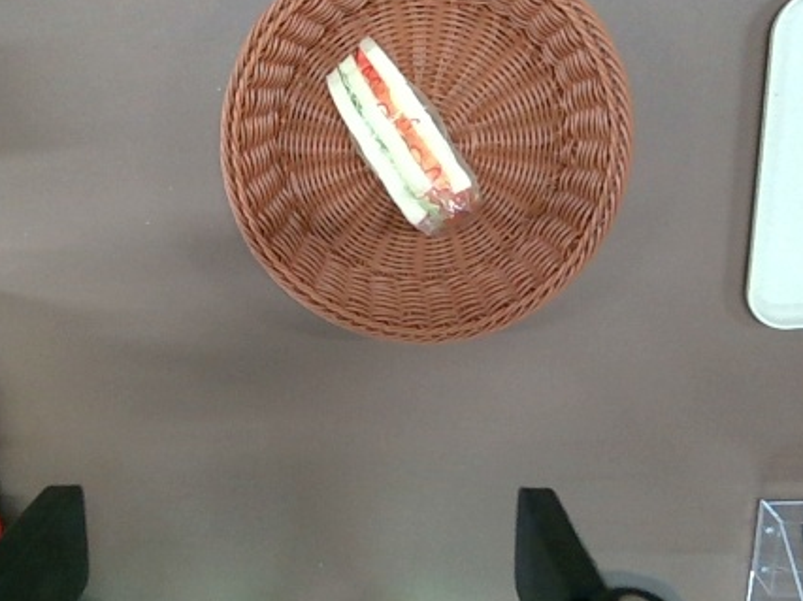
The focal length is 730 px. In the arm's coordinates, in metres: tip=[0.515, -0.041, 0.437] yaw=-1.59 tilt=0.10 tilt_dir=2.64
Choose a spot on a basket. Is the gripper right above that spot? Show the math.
Basket: at (483, 27)
Where the gripper would land: (367, 195)
Gap right in the image ~ 0.087 m
Gap up in the image ~ 0.125 m
Image right, in the arm's axes = (cos(yaw), sin(yaw)) = (cos(-1.59), sin(-1.59)) = (-0.019, -1.000)
Image up, in the arm's axes = (-sin(yaw), cos(yaw)) = (1.000, -0.019)
Move = gap right * image right + gap up * image up = 0.087 * (-0.019, -1.000) + 0.125 * (1.000, -0.019) = (0.123, -0.089) m
Goal = tip + move = (0.515, -0.041) + (0.123, -0.089) = (0.638, -0.130) m
Distance to move = sqrt(0.123**2 + (-0.089)**2) = 0.152 m
Lined up (within 0.02 m)? 0.152 >= 0.02, so no
